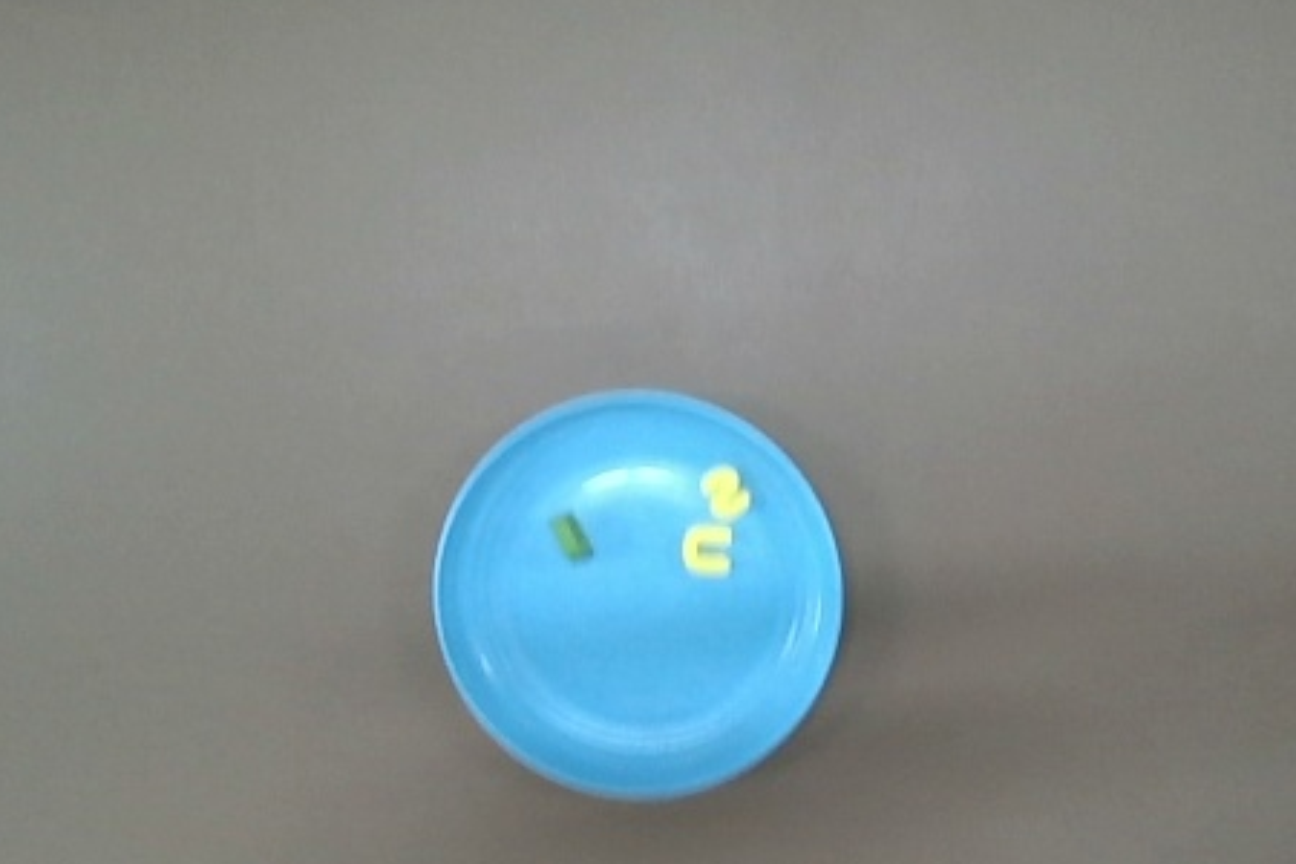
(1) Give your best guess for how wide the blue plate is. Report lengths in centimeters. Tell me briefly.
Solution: About 19.6cm, judging by the image.
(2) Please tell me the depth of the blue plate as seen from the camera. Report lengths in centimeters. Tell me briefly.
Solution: 55.2cm or so.
